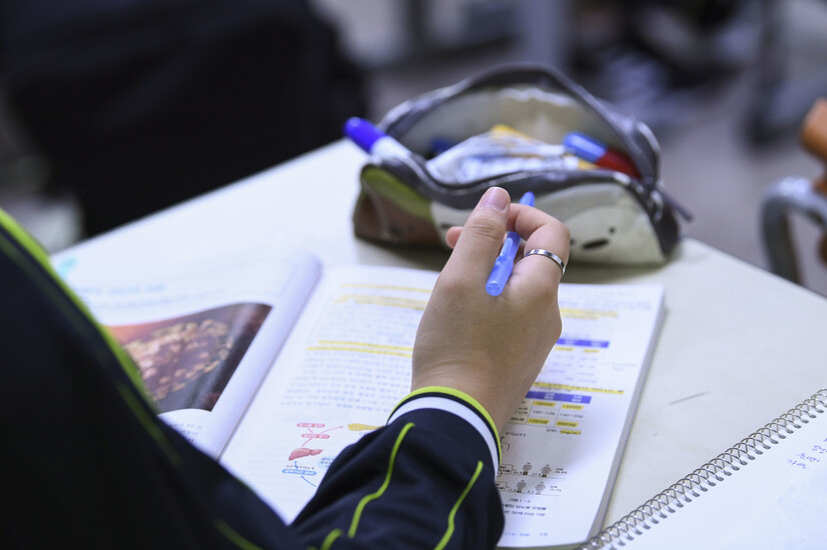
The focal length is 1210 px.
Work out how far the blue marker pen seen at <506, 256> is from the camera's viewpoint. [cm] A rough figure will do. Just the number.
70
